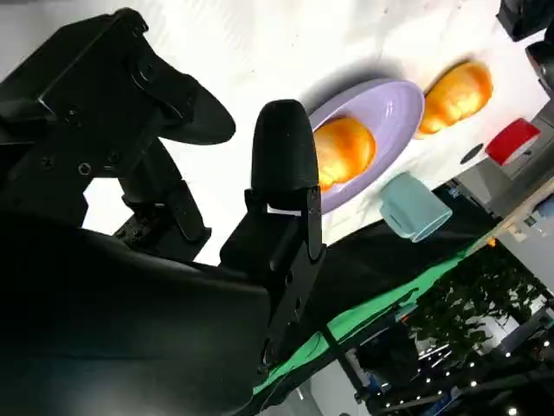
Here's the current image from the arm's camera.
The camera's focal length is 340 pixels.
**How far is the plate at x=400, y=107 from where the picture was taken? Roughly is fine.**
The camera is 36 cm from the plate at x=400, y=107.

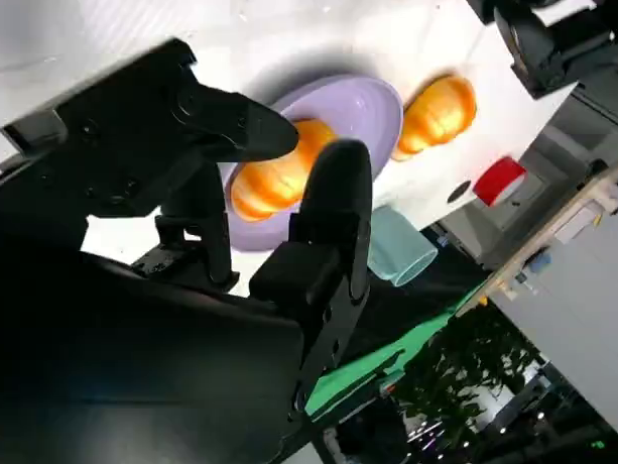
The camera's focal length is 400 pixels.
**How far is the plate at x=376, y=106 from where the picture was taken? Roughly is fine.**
The camera is 34 cm from the plate at x=376, y=106.

